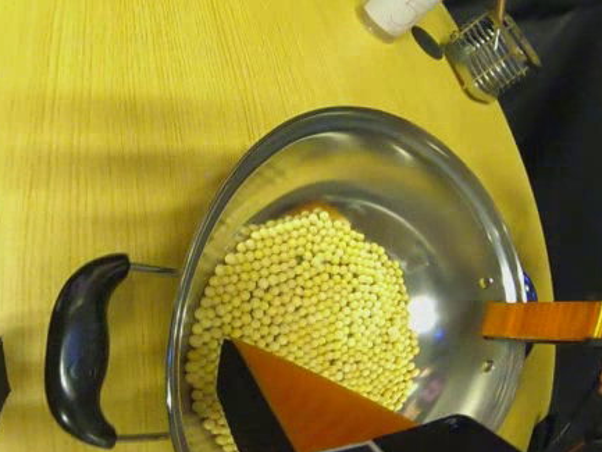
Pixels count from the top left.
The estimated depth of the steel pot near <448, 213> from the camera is 30.5 cm.
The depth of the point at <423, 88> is 45.2 cm.
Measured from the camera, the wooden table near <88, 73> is 22.9 cm away.
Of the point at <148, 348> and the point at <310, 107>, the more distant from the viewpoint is the point at <310, 107>.
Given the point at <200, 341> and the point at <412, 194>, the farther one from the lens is the point at <412, 194>.
